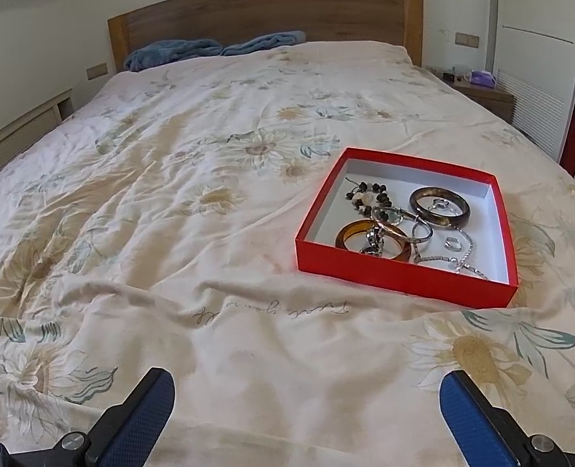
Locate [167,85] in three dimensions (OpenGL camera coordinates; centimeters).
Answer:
(-50.3, 63.3, -124.5)

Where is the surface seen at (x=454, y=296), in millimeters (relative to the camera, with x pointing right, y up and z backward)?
(144, -51, -258)

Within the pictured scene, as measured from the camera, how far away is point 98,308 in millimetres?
284

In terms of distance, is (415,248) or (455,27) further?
(455,27)

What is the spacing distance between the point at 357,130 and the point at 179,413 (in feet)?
1.753

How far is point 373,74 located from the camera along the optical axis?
3.729ft

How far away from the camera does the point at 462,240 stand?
334 mm

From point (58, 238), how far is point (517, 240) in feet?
1.979

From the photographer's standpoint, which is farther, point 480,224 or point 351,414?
point 480,224

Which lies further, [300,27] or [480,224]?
[300,27]

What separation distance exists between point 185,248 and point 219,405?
20.8 centimetres

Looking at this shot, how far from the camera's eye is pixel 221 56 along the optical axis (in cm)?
147.0

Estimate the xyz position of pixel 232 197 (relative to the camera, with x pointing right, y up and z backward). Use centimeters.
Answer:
(-7.2, 4.8, -43.5)

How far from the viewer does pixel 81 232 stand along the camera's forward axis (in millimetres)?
427

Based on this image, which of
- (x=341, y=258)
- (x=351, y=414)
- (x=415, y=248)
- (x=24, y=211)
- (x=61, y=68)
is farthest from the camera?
(x=61, y=68)

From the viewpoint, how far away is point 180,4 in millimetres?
1568

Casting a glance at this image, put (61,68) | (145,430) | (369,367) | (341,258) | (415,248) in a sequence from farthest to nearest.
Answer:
(61,68) → (415,248) → (341,258) → (369,367) → (145,430)

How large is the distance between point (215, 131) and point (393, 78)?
774 millimetres

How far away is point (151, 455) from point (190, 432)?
1.29 inches

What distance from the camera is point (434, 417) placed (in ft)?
0.548

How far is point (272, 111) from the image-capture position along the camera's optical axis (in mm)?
733

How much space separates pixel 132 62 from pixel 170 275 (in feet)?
5.222

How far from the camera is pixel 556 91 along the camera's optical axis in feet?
3.594
